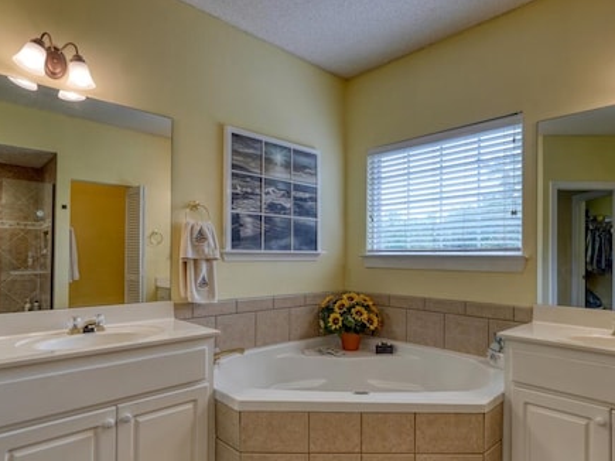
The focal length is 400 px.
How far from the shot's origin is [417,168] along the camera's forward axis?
2807 mm

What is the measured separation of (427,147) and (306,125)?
0.89 m

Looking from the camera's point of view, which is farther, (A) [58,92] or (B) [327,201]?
(B) [327,201]

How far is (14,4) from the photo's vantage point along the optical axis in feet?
6.15

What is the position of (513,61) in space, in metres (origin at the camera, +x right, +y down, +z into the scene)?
(1.21, -0.98, 2.34)

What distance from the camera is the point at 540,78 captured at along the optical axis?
7.33 ft

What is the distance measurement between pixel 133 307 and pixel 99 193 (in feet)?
2.01

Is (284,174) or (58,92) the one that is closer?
(58,92)

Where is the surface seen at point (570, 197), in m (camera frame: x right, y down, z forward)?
(1.43, -0.18, 2.11)

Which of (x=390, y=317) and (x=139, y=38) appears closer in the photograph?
(x=139, y=38)

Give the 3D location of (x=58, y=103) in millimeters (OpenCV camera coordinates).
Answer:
(-1174, -592, 1972)

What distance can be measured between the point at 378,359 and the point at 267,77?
2.06m

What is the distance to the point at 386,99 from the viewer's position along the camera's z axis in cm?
299

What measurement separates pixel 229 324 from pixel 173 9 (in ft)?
6.09

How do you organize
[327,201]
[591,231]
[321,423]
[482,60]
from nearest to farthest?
1. [321,423]
2. [591,231]
3. [482,60]
4. [327,201]

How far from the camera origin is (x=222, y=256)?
248cm

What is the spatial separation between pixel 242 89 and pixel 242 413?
6.41 feet

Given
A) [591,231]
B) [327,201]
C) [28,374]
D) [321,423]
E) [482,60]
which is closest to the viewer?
[28,374]

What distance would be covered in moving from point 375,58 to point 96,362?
102 inches

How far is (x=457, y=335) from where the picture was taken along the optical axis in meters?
2.47

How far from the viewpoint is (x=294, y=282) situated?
9.29 ft

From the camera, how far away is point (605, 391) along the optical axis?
1511 mm

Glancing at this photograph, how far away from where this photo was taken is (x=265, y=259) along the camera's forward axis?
2.68m
